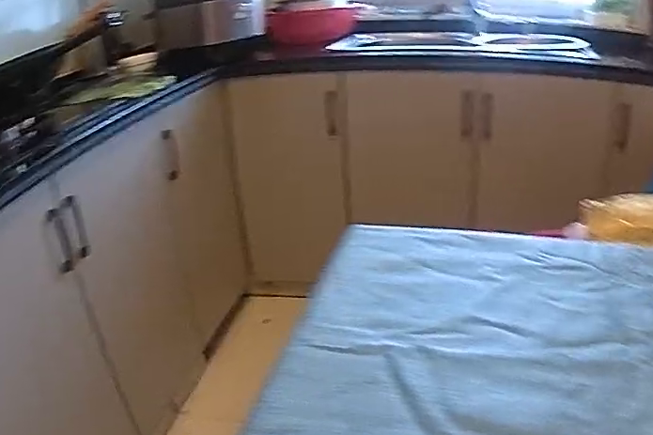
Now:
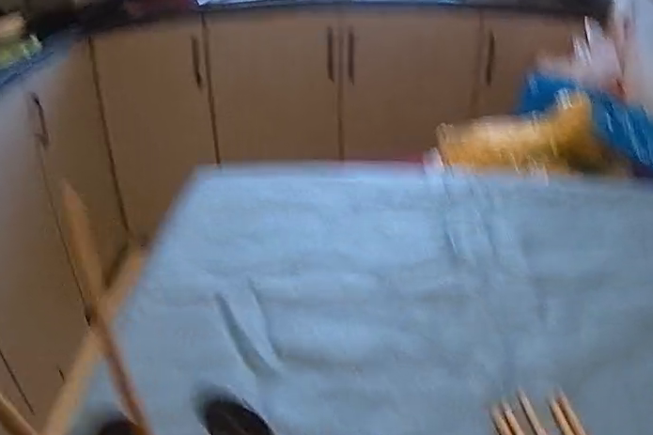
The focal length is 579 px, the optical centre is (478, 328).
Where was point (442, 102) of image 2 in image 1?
[576, 167]
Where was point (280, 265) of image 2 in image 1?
[447, 325]
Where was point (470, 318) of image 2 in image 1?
[640, 391]
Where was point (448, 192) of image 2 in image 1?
[608, 260]
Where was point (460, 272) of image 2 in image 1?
[627, 343]
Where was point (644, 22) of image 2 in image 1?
out of view
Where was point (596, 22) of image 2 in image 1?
out of view
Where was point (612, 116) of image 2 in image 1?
out of view
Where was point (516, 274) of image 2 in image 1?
out of view
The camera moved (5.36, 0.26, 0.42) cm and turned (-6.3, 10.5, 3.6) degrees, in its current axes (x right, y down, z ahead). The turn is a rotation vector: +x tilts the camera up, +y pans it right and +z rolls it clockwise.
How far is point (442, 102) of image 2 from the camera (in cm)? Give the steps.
Match in image 1: (576, 167)
Lens distortion: too large to triangulate
Estimated depth ≈ 149.8 cm
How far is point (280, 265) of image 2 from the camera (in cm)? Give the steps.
Match in image 1: (447, 325)
Lens distortion: too large to triangulate
Estimated depth ≈ 48.7 cm
